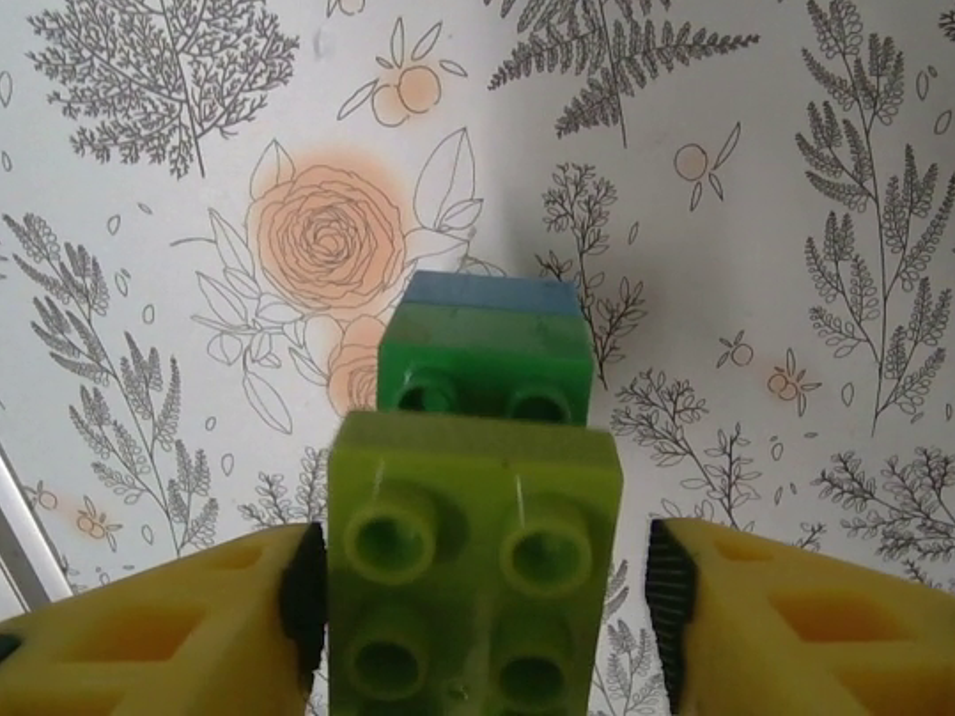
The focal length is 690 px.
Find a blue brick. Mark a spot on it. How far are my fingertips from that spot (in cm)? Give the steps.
Where the fingertips would meet: at (488, 553), depth: about 9.3 cm
Blue brick: at (520, 295), depth: about 12.3 cm
Ahead = object depth - fingertip depth = 12.3 - 9.3 = 3.0 cm
Right of the fingertips: about 0.6 cm
Down from the fingertips: about -3.5 cm
Straight-line distance = sqrt(ahead^2 + right^2 + down^2) = sqrt(3.0^2 + 0.6^2 + (-3.5)^2) = 4.6 cm
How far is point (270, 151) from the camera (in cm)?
16.9
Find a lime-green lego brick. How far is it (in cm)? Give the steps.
Pixel: (472, 525)
Edge pixels: (328, 563), (608, 563)
Apparent size = 608 - 328 = 280 px
Physical size: about 3.0 cm
Distance from the camera = focal length * physical size / apparent size = 690 * 3.0 / 280 = 7.4 cm
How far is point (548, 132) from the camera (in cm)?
16.4
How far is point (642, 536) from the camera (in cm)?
19.7
